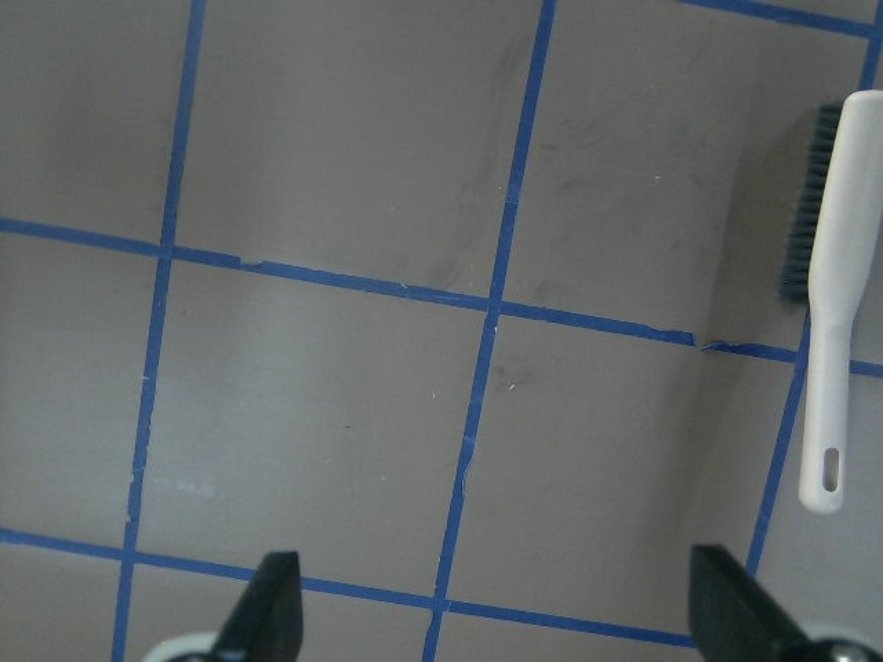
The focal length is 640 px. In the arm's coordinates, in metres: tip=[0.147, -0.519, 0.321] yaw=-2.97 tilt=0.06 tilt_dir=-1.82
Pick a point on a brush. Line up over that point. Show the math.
Brush: at (836, 291)
Going straight down, the gripper lands at: (454, 388)
Error right in the image ≈ 0.249 m
Error up in the image ≈ 0.065 m
Image right, in the arm's axes = (cos(yaw), sin(yaw)) = (cos(-2.97), sin(-2.97)) = (-0.985, -0.171)
Image up, in the arm's axes = (-sin(yaw), cos(yaw)) = (0.171, -0.985)
Move = error right × image right + error up × image up = 0.249 × (-0.985, -0.171) + 0.065 × (0.171, -0.985) = (-0.234, -0.107) m
New position = tip + move = (0.147, -0.519) + (-0.234, -0.107) = (-0.087, -0.626) m
Length of the move = √((-0.234)² + (-0.107)²) = 0.257 m
Lined up to begin with (within 0.02 m)? 0.257 ≥ 0.02, so no
